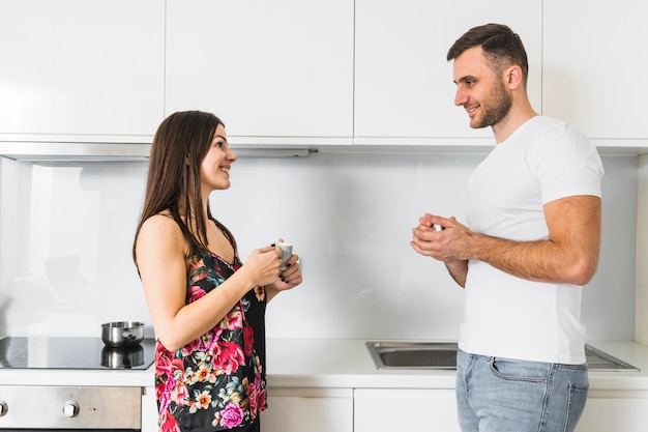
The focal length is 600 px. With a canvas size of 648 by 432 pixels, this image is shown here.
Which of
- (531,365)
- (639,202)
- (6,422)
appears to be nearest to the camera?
(531,365)

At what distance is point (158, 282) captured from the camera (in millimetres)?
1365

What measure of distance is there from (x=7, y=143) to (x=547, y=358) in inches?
69.0

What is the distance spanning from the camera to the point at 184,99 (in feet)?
6.48

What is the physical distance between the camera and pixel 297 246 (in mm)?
2346

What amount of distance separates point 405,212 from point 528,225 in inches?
38.0

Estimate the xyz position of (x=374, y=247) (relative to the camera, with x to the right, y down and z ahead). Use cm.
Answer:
(20, 12, 235)

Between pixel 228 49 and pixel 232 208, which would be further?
pixel 232 208

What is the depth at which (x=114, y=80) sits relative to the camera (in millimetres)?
1978

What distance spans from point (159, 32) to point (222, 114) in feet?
1.10

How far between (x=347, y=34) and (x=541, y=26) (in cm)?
64

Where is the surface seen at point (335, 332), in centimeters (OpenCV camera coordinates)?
(5, 45, 234)

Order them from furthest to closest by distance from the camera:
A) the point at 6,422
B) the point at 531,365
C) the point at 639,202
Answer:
1. the point at 639,202
2. the point at 6,422
3. the point at 531,365

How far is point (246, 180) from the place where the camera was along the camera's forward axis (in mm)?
2332

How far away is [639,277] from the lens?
2.32m

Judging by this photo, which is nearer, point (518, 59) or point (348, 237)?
point (518, 59)

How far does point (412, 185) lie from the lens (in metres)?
2.34

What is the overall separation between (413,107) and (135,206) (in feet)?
3.72

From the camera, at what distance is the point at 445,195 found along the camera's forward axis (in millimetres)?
2344

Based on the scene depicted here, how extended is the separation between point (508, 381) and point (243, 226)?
1.28 metres

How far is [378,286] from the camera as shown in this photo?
235 centimetres

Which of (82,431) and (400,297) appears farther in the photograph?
(400,297)

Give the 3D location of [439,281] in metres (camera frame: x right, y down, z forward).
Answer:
(0.45, 0.25, 2.35)
